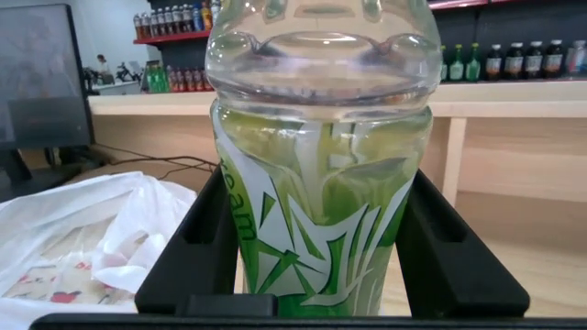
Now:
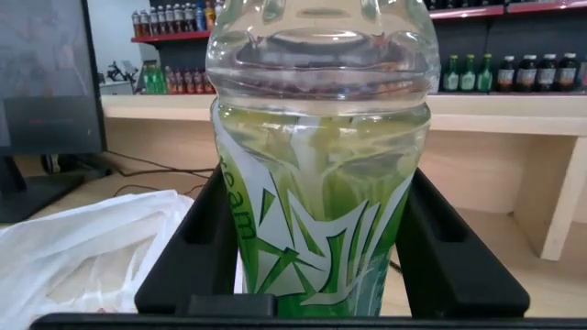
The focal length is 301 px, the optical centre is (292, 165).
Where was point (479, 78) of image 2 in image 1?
[467, 67]
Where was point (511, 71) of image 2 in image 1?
[498, 60]
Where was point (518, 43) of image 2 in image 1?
[505, 31]
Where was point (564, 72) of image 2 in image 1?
[550, 59]
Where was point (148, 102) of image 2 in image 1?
[129, 100]
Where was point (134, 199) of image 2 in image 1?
[109, 178]
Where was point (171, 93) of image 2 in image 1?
[172, 91]
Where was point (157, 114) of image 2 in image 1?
[134, 110]
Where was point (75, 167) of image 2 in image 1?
[74, 160]
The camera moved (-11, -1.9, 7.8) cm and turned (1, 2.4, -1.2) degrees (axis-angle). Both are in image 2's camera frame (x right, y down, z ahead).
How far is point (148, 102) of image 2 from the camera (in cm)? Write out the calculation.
Same point in image 1: (129, 100)
Lens distortion: small
With the camera's turn undone = (129, 100) rotated by (-1, -2.4, 1.2) degrees = (114, 100)
Parallax in x = 114 − 148 = -34 px
Pixels from centre = 114 − 292 = -178 px
Depth = (focal length × move right − pixels from centre × move ahead) / parallax = (301 × (-11) − (-178) × 7.8) / (-34) = (-3311 − (-1388.4)) / (-34) = -1922.6 / (-34) = 56.5 cm
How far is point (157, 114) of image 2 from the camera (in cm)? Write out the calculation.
Same point in image 1: (134, 110)
Lens distortion: small
With the camera's turn undone = (134, 110) rotated by (-1, -2.4, 1.2) degrees = (119, 111)
Parallax in x = 119 − 157 = -38 px
Pixels from centre = 119 − 292 = -173 px
Depth = (focal length × move right − pixels from centre × move ahead) / parallax = (301 × (-11) − (-173) × 7.8) / (-38) = (-3311 − (-1349.4)) / (-38) = -1961.6 / (-38) = 51.6 cm
